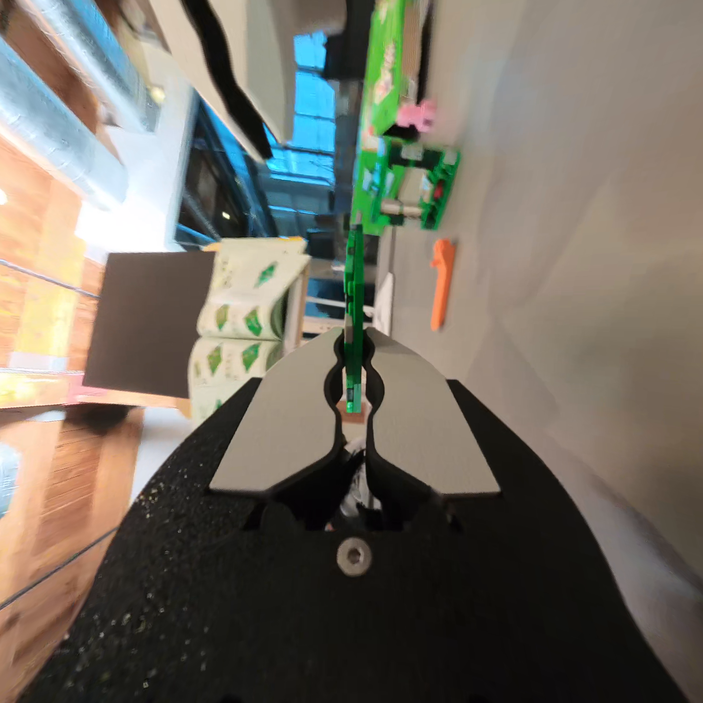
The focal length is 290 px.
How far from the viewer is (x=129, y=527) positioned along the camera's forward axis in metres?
0.057

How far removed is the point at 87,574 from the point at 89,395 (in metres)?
2.496

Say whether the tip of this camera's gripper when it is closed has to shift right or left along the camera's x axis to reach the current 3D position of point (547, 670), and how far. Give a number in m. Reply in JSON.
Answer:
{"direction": "right", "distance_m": 0.025}

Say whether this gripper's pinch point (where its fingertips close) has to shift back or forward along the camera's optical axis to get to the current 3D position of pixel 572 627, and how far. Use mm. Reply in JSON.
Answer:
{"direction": "back", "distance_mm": 102}

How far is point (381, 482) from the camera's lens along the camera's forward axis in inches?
2.81

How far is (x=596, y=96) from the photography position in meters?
0.111

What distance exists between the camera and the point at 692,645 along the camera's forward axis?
2.67 inches

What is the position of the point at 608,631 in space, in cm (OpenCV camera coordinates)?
(3.9, 4.3, 4.5)

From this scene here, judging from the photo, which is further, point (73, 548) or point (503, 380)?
point (73, 548)

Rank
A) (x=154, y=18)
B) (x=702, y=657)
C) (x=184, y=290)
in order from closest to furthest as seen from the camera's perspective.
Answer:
(x=702, y=657) < (x=154, y=18) < (x=184, y=290)

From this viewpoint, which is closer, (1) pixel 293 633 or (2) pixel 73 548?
(1) pixel 293 633

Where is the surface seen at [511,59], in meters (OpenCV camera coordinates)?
(0.095, -0.173, 0.175)

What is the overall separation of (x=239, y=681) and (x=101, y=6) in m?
4.690

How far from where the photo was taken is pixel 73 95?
2671 millimetres

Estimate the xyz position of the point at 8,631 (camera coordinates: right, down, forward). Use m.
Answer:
(-2.643, 2.161, 2.274)

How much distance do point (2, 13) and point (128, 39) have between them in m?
0.940

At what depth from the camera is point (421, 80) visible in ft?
1.366

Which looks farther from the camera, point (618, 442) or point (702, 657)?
point (618, 442)

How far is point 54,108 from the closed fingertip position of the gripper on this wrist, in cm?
313.7

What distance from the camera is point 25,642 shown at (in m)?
2.792

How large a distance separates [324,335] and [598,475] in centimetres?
10.3

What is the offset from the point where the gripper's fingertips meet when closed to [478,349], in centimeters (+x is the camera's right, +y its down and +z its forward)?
(7.7, 0.8, 3.5)

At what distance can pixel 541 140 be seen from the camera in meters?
0.140

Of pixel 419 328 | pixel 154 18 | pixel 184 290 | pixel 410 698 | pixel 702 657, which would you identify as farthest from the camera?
pixel 184 290

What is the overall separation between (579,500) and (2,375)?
292.7 cm

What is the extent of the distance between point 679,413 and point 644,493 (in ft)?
0.079

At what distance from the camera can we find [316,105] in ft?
14.493
